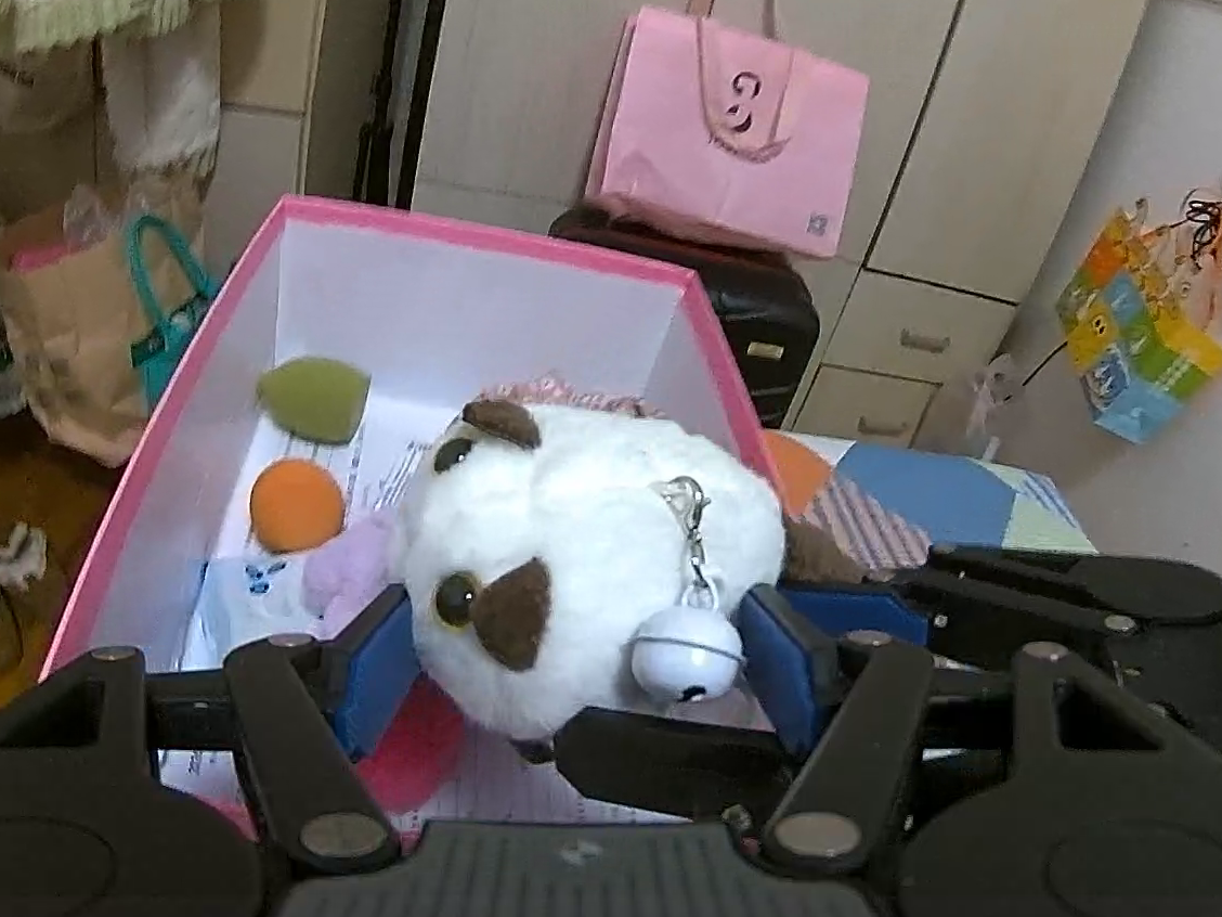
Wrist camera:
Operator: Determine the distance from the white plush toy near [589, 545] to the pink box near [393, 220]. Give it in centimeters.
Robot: 26.4 cm.
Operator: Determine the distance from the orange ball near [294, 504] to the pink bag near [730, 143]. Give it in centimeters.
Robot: 78.6 cm.
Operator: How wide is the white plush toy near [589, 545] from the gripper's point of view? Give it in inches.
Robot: 2.9 in.
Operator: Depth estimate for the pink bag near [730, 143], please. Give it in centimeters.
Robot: 93.5 cm.
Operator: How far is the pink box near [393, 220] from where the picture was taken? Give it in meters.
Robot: 0.363 m.
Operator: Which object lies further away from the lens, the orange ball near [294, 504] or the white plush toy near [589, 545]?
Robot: The orange ball.
